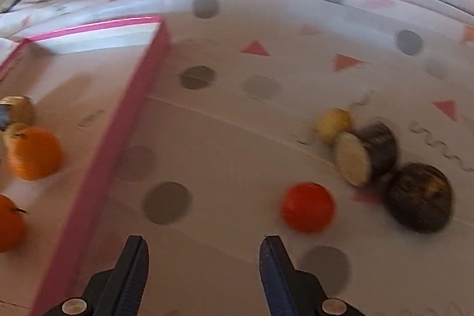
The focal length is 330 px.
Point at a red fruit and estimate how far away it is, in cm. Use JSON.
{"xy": [309, 206], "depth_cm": 17.0}
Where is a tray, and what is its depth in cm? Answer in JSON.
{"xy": [87, 78], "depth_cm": 29.8}
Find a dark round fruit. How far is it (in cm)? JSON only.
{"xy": [419, 194], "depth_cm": 15.9}
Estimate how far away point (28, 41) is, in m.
0.336
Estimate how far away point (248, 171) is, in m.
0.211
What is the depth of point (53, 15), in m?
0.425
